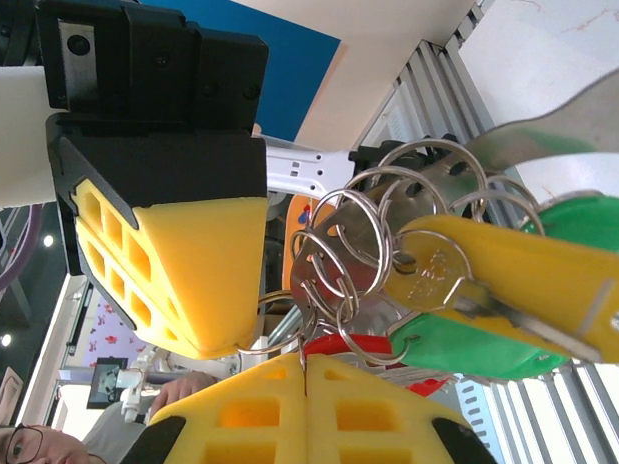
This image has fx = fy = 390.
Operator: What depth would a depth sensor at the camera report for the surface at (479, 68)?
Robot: 49.7 cm
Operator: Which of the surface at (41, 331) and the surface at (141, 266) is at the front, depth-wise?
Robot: the surface at (141, 266)
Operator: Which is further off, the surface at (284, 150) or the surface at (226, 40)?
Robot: the surface at (284, 150)
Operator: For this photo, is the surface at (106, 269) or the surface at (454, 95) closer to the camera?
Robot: the surface at (106, 269)
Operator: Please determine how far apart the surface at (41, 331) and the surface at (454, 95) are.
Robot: 431.6 cm
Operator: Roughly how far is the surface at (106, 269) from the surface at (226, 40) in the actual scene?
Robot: 8.0 cm
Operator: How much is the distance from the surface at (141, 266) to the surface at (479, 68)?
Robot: 52.0 cm
